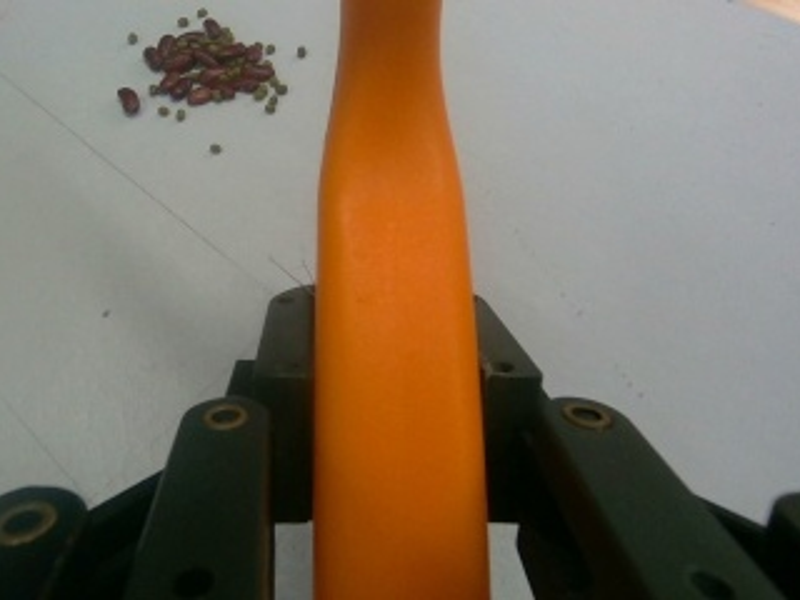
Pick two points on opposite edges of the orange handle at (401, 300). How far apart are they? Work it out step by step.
True span ~ 2.3 cm
Edges: (316, 300), (471, 300)
Span in the image = 471 - 316 = 155 px
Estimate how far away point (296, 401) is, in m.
0.078
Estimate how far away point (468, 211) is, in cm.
22.7
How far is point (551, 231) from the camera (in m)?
0.222
